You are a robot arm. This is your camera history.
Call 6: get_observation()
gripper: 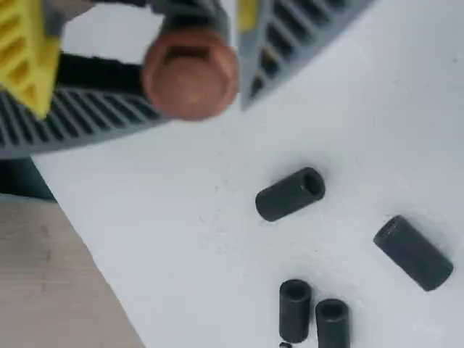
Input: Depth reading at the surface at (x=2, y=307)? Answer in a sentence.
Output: The surface at (x=2, y=307) sits about 237 mm away.
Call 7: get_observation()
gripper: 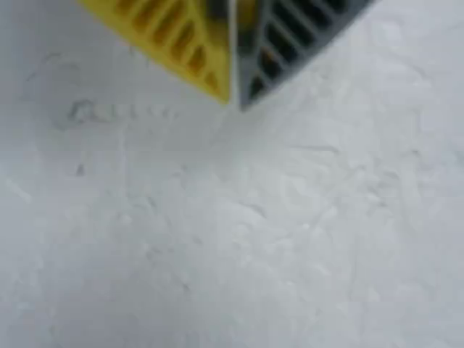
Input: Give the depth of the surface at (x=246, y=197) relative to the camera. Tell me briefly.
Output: 153 mm from the camera.
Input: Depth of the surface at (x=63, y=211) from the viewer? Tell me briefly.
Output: Close to 154 mm.
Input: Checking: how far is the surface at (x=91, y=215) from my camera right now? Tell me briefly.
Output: Roughly 154 mm.
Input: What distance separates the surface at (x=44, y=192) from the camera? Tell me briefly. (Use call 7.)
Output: 154 mm.
